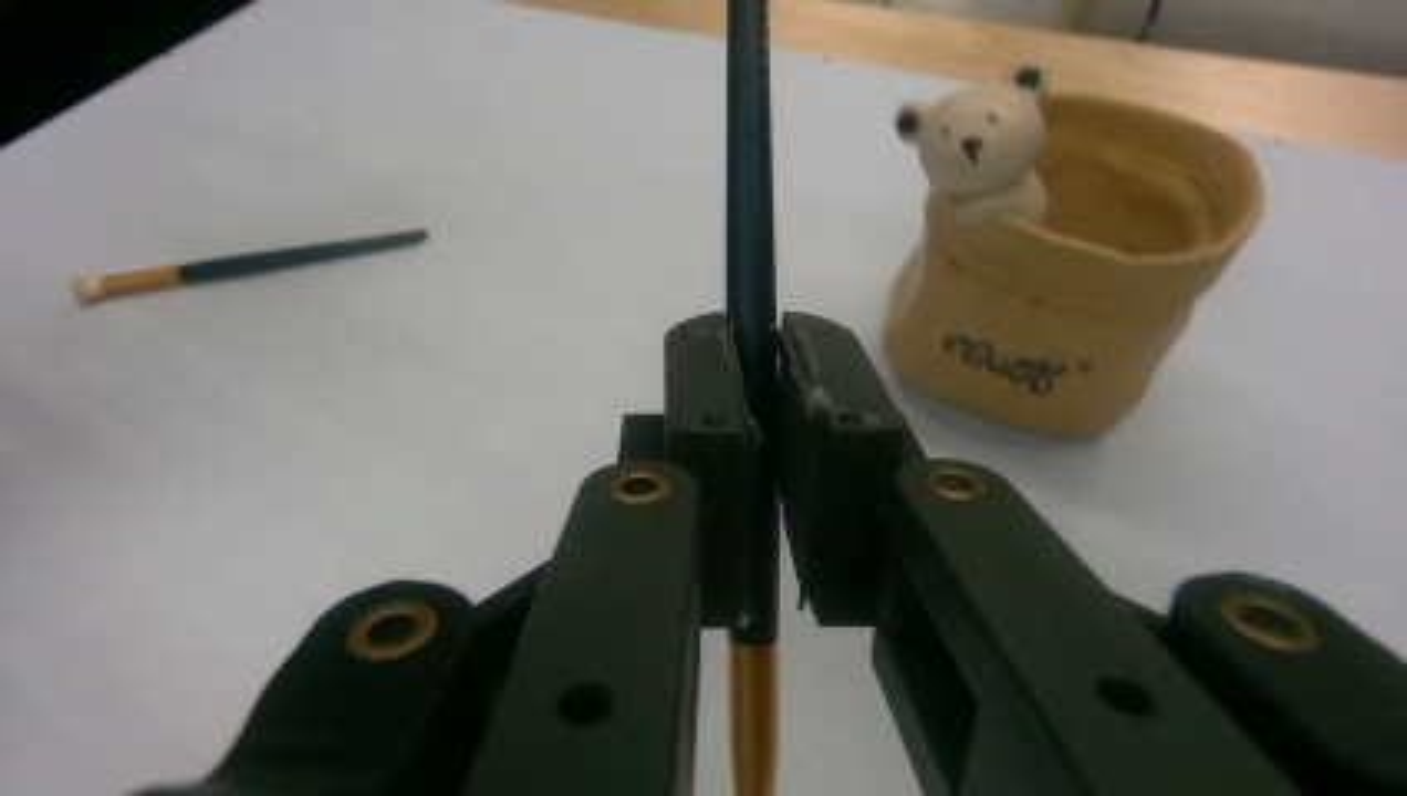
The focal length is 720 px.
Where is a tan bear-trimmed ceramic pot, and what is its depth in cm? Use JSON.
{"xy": [1076, 283], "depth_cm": 17.5}
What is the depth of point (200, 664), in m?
0.211
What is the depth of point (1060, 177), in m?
0.219
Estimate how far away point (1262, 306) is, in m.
0.249
